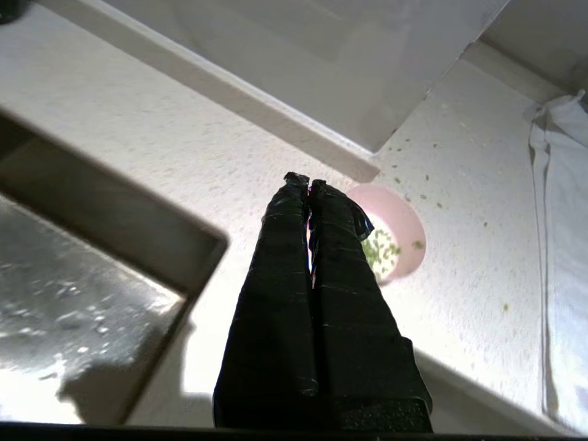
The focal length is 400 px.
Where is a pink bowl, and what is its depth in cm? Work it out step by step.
Location: (378, 199)
Opposite edges: (374, 184), (409, 273)
Size in pixels = sqrt((409 - 374)^2 + (273 - 184)^2) = 96 px
Physical size: about 11.9 cm
Distance = focal length * physical size / size in pixels = 400 * 11.9 / 96 = 49.6 cm
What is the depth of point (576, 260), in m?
0.588
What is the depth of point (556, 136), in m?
0.706
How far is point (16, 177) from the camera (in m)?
0.539
